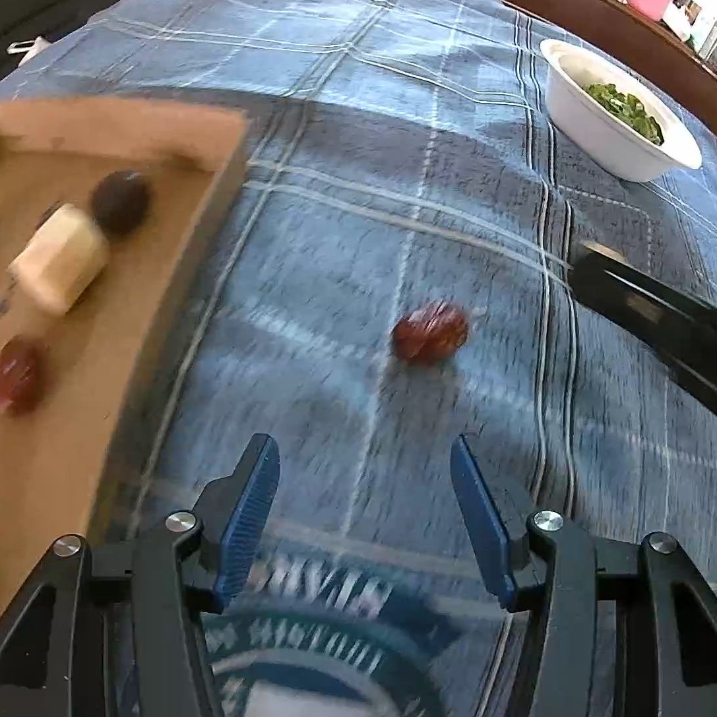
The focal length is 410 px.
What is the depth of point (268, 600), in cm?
11.1
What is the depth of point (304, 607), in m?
0.112
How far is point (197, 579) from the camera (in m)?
0.063
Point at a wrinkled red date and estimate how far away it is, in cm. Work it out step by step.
Position in the image: (433, 332)
Edge pixels: (394, 351), (467, 317)
Size in pixels = sqrt((467 - 394)^2 + (351 - 317)^2) = 81 px
Physical size ≈ 3.2 cm
Distance from the camera = focal length * physical size / size in pixels = 410 * 3.2 / 81 = 16.2 cm
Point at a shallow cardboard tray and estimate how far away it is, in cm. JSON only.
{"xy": [26, 481], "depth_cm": 10.5}
